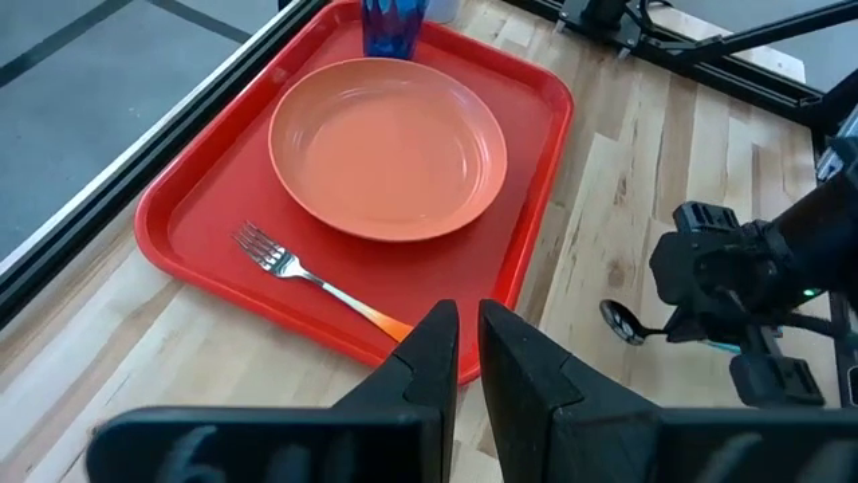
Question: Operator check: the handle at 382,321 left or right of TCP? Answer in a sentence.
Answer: Relative to the end effector, the handle at 382,321 falls on the left.

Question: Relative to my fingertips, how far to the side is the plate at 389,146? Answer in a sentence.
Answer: The side-to-side move that centers the gripper on the plate is 0.060 meters left.

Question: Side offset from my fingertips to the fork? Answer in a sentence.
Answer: The left-right offset of the fork with respect to the end effector is 0.167 meters left.

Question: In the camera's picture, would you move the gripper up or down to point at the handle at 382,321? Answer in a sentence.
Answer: To point right at the handle at 382,321, the image-frame shift for the gripper is down.

